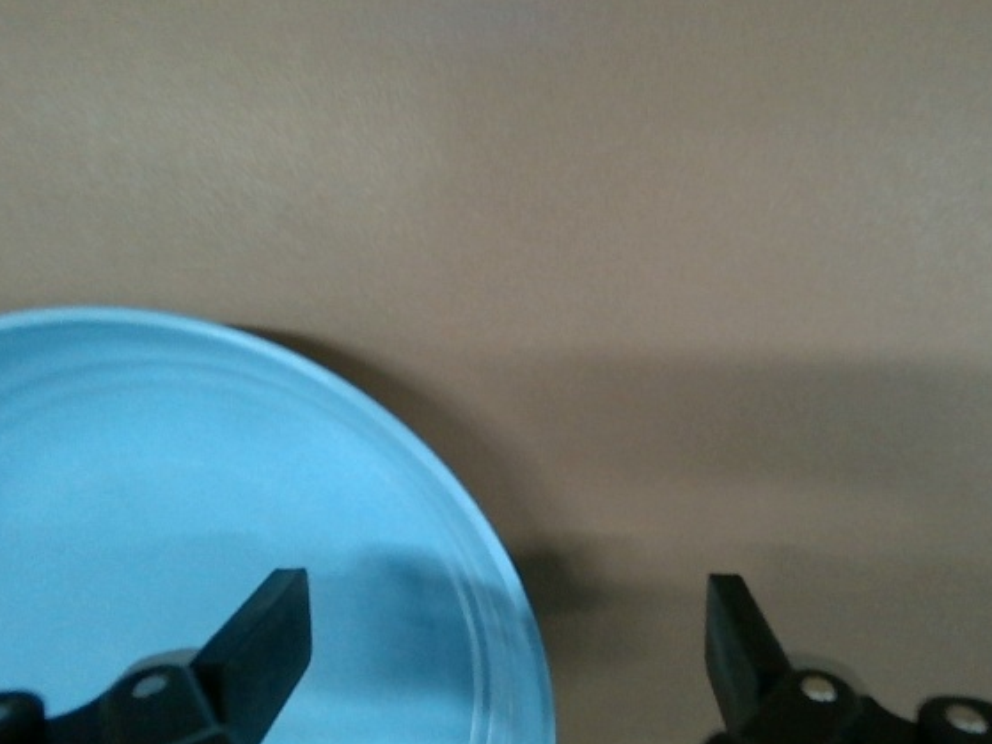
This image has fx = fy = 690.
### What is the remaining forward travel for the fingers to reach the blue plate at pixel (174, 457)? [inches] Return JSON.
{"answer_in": 0.4}

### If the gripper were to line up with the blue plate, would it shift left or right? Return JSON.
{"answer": "left"}

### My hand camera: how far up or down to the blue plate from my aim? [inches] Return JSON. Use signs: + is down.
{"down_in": -1.2}

